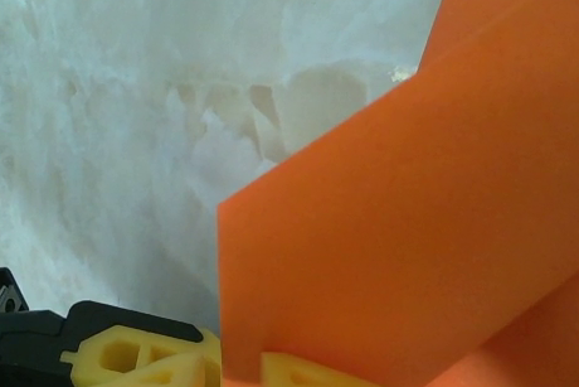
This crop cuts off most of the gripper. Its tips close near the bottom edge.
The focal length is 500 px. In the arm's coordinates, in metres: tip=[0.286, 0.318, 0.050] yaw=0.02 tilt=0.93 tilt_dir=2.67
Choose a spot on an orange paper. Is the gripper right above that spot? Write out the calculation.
Orange paper: pixel (394, 245)
Going straight down, the gripper lands at: (234, 375)
Error right in the picture ~ 0.027 m
Error up in the picture ~ 0.027 m
Picture right, in the arm's axes = (cos(yaw), sin(yaw)) = (cos(0.02), sin(0.02)) = (1.000, 0.020)
Picture up, in the arm's axes = (-sin(yaw), cos(yaw)) = (-0.020, 1.000)
Move = error right * picture right + error up * picture up = 0.027 * (1.000, 0.020) + 0.027 * (-0.020, 1.000) = (0.026, 0.028) m
New position = tip + move = (0.286, 0.318) + (0.026, 0.028) = (0.312, 0.346) m
Distance to move = sqrt(0.026**2 + 0.028**2) = 0.038 m
Lined up (within 0.02 m)? 0.038 >= 0.02, so no
